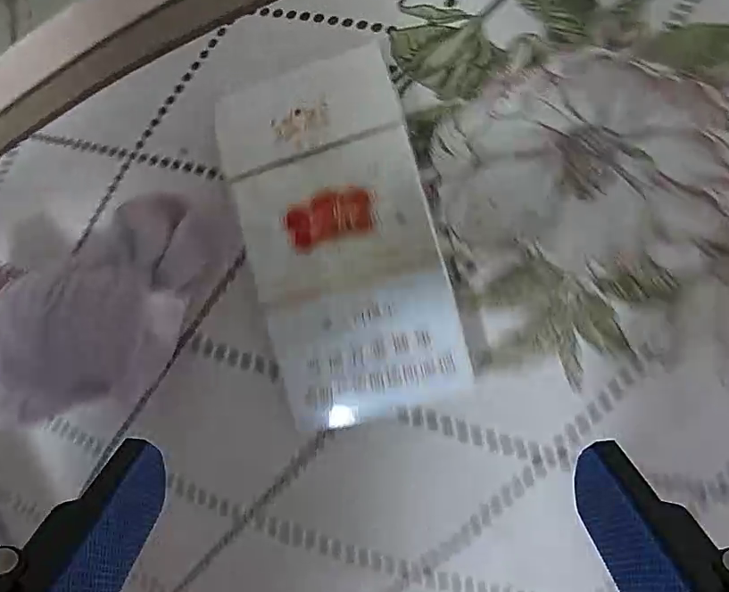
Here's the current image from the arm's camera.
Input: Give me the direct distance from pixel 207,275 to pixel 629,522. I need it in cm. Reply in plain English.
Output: The Euclidean distance from pixel 207,275 to pixel 629,522 measures 14.6 centimetres.
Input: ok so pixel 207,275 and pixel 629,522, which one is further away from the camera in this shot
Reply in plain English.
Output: Of the pair pixel 207,275 and pixel 629,522, the one farther out is pixel 207,275.
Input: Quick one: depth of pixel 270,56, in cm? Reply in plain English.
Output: The image puts pixel 270,56 at a depth of 16.6 centimetres.
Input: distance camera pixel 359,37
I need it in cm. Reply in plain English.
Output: The image puts pixel 359,37 at a depth of 16.0 centimetres.
